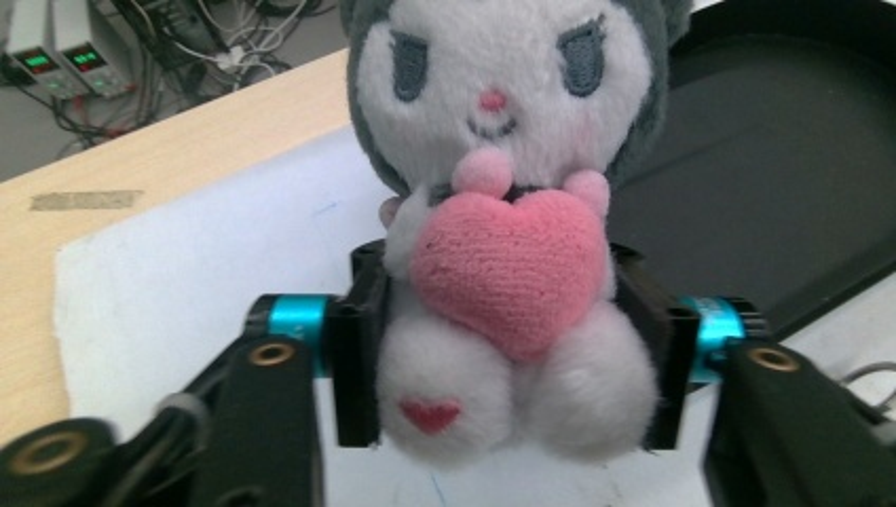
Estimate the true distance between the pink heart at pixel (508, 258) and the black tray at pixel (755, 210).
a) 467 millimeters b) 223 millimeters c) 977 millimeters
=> b
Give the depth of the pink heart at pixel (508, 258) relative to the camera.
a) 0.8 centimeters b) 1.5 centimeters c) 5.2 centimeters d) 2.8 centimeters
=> c
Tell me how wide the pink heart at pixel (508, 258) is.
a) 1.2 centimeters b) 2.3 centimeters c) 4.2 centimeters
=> b
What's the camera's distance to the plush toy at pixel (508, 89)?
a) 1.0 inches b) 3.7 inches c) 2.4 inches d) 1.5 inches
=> c
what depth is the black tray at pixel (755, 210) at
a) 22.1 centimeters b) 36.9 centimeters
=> a
